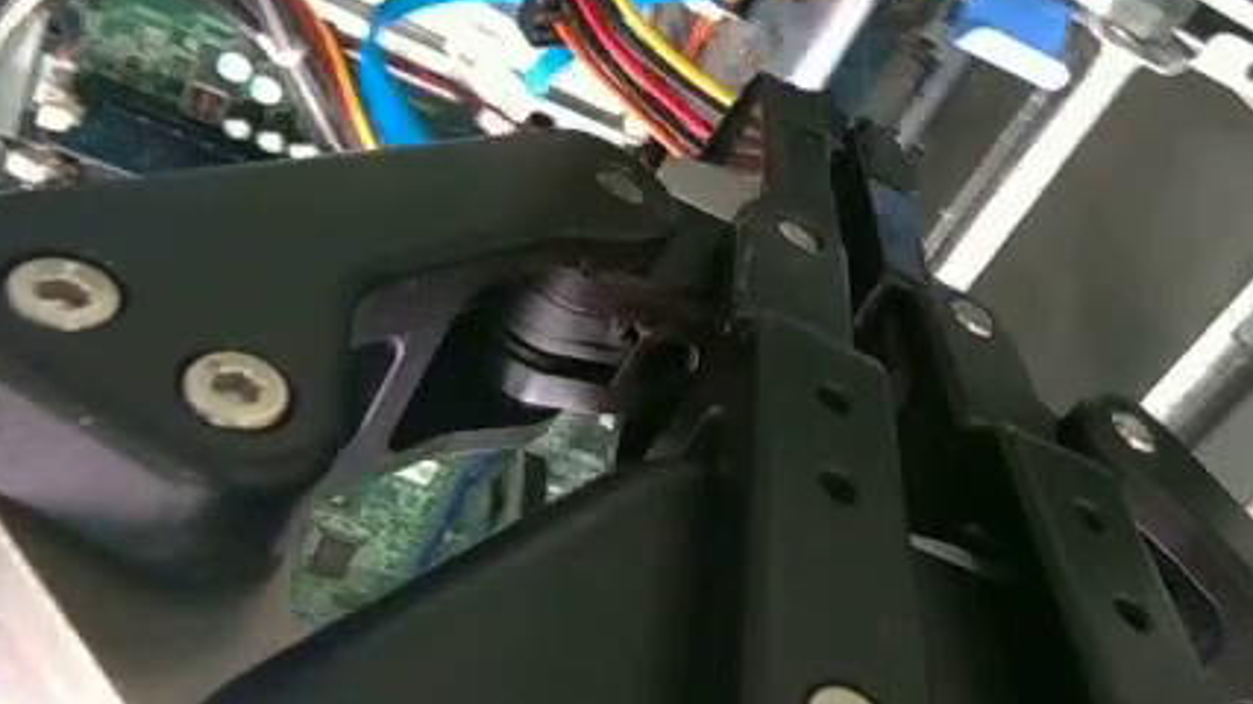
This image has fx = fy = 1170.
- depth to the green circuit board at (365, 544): 41.5 cm
